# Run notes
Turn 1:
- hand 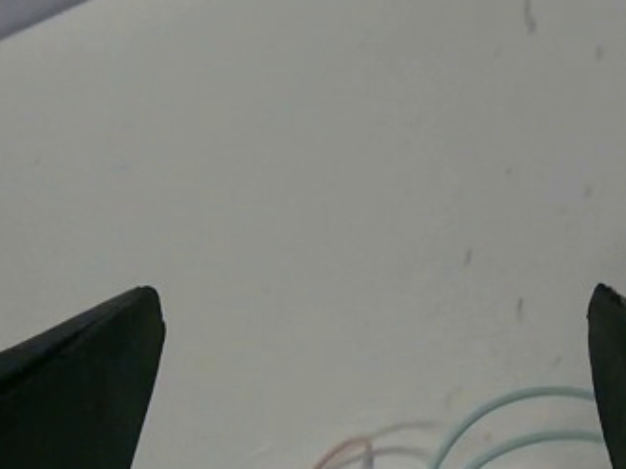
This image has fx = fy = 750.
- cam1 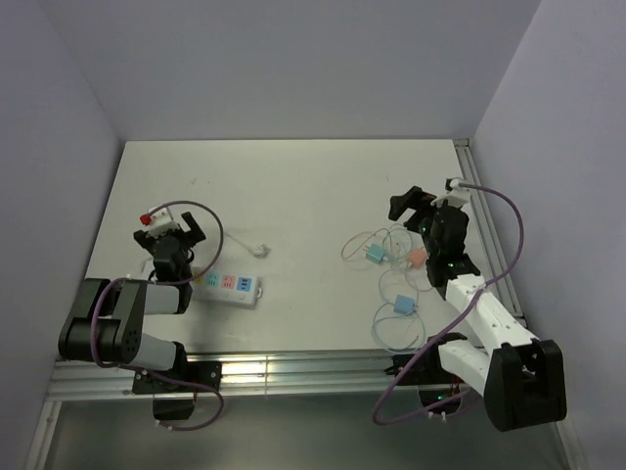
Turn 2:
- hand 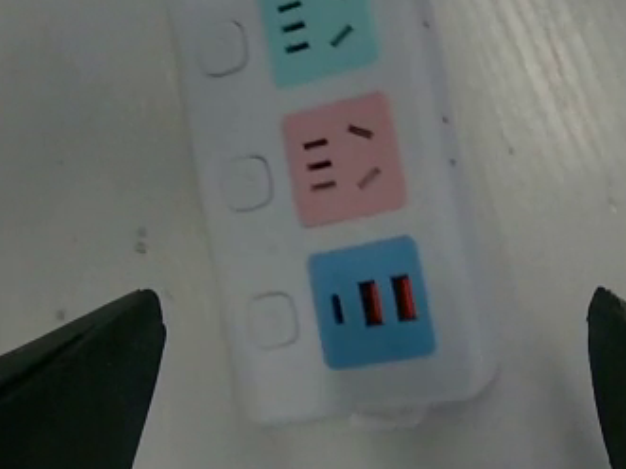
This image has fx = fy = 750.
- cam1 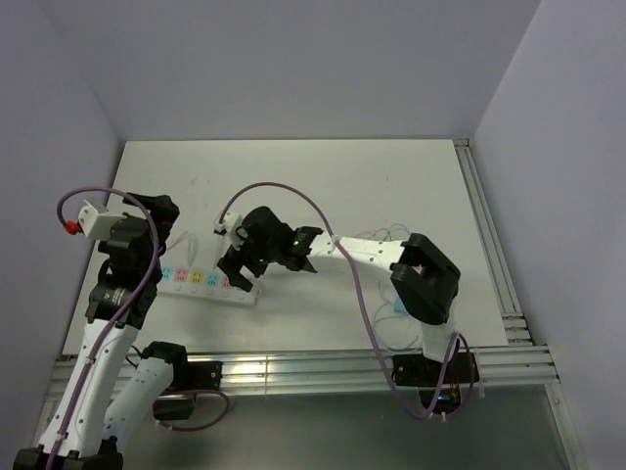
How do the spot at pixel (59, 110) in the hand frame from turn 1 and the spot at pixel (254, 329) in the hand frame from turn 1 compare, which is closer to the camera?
spot at pixel (254, 329) in the hand frame from turn 1
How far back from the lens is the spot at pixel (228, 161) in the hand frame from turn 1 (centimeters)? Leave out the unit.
46
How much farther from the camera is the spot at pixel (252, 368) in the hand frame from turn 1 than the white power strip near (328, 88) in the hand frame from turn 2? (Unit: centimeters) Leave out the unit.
16
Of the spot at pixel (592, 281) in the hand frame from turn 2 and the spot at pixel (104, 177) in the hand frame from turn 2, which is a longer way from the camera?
spot at pixel (104, 177) in the hand frame from turn 2
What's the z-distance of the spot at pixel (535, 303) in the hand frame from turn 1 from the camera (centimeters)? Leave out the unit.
32
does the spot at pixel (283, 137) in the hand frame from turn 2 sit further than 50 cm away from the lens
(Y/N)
N
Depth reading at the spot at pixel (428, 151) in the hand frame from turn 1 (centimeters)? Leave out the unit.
38
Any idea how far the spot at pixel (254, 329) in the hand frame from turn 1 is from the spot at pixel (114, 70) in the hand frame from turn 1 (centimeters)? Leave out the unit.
26
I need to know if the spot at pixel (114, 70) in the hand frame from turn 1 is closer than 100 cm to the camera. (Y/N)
Y
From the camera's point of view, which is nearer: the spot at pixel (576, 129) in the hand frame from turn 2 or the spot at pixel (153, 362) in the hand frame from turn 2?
spot at pixel (153, 362) in the hand frame from turn 2
